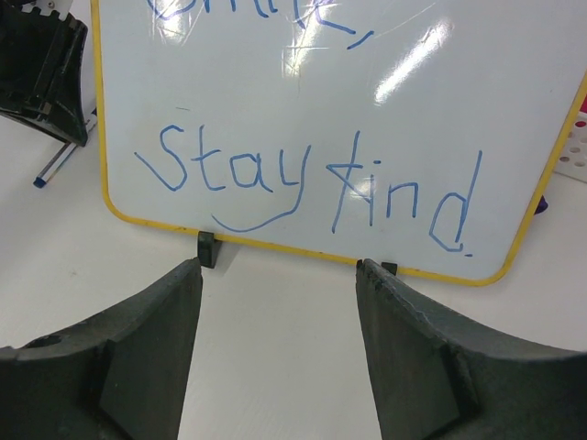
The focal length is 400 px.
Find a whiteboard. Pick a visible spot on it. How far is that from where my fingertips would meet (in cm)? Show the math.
Where the fingertips would meet: pixel (278, 266), depth ≈ 15.0 cm
Whiteboard: pixel (337, 130), depth ≈ 29.4 cm
Forward = object depth − fingertip depth = 29.4 − 15.0 = 14.4 cm
Right of the fingertips ≈ 4.2 cm
Down from the fingertips ≈ -8.4 cm
Total distance = √(forward² + right² + down²) = √(14.4² + 4.2² + (-8.4)²) = 17.2 cm
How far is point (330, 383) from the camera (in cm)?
31.4
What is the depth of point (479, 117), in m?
0.277
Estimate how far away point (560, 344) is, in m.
0.333
